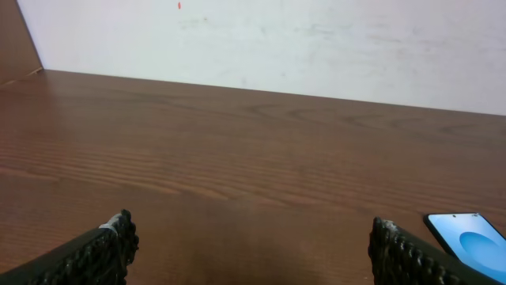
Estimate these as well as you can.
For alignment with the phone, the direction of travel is right.
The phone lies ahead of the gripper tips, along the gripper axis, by 14.0 cm.
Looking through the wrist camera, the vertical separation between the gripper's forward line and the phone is 15.0 cm down.
